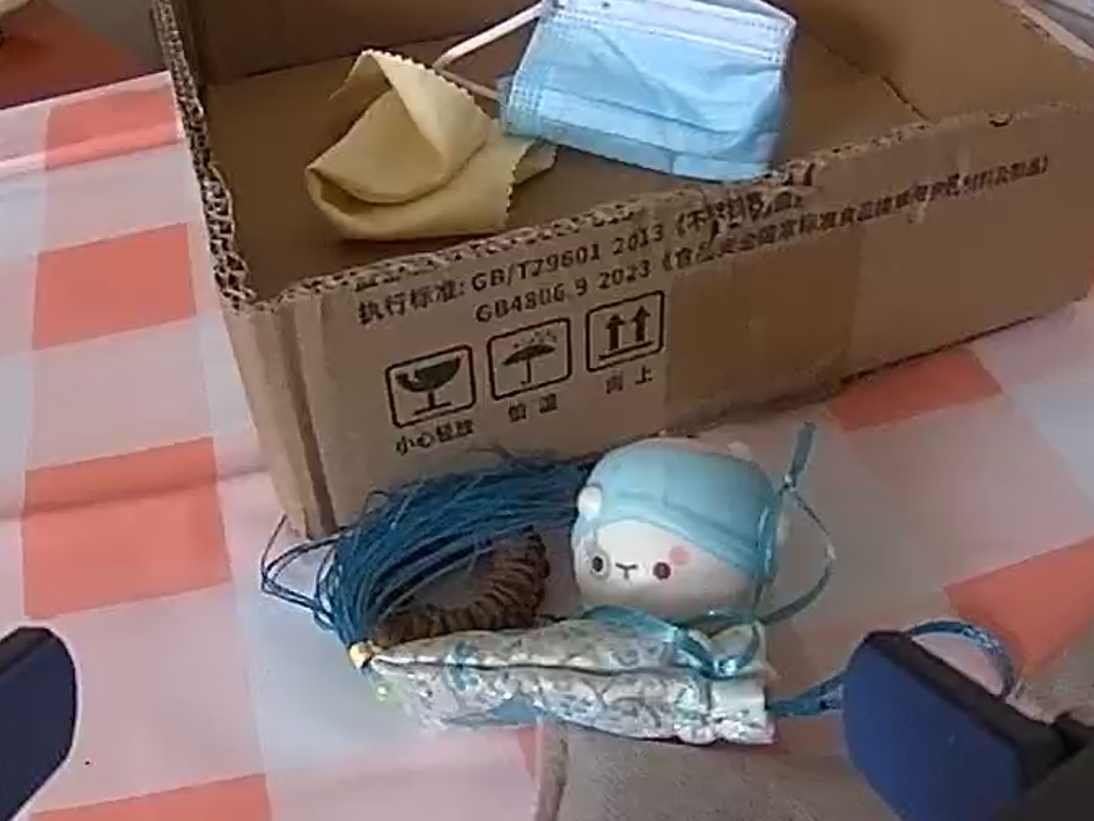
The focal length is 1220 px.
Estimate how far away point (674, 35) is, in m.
0.371
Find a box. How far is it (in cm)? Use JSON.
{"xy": [940, 191], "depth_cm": 29.3}
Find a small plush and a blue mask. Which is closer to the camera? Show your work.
Small plush: pixel (678, 528), depth ≈ 24.7 cm
Blue mask: pixel (668, 80), depth ≈ 37.6 cm
Compare the depths: 24.7 < 37.6
Closer: small plush
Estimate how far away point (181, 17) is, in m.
0.418
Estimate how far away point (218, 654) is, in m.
0.279
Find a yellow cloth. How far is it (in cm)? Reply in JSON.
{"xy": [424, 160], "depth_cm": 37.1}
